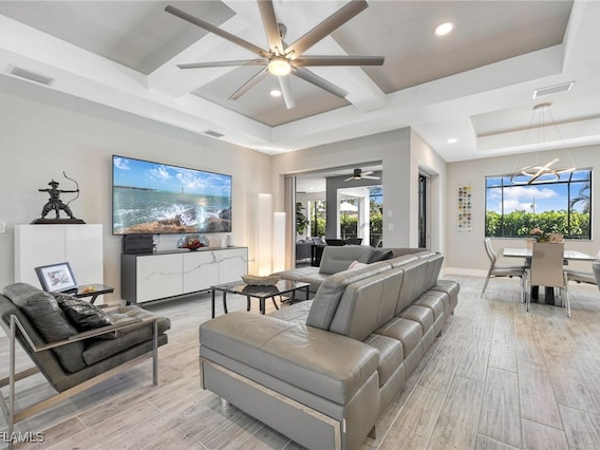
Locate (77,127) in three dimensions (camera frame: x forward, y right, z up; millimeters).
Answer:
(3854, -2941, 1300)

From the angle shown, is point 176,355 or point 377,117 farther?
point 377,117

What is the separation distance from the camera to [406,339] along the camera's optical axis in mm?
1940

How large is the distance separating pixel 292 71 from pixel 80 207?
3.40 m

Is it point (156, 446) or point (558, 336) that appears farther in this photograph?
point (558, 336)

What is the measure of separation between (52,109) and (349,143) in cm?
447

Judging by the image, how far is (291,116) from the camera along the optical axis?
523 centimetres

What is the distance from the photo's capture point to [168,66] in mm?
3375

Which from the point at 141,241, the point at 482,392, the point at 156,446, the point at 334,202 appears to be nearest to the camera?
the point at 156,446

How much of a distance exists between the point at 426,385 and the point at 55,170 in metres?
4.75

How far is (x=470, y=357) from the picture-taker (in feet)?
8.36

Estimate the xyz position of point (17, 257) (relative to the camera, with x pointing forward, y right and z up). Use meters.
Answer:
(3.20, -3.08, -0.35)

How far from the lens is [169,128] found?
4.84m

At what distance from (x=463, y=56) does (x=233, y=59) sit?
8.64ft

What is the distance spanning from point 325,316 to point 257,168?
5.17 m

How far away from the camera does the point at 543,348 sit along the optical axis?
8.93 feet

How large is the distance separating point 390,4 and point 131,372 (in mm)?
3868

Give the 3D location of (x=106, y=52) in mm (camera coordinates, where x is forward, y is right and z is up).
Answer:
(3307, -2207, 1977)

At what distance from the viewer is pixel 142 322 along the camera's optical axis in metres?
2.11

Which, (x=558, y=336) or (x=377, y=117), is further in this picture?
(x=377, y=117)

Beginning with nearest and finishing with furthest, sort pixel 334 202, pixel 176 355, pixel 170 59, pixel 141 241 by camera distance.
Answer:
pixel 176 355 < pixel 170 59 < pixel 141 241 < pixel 334 202

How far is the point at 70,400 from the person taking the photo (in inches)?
80.0

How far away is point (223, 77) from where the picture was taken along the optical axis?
3849 mm
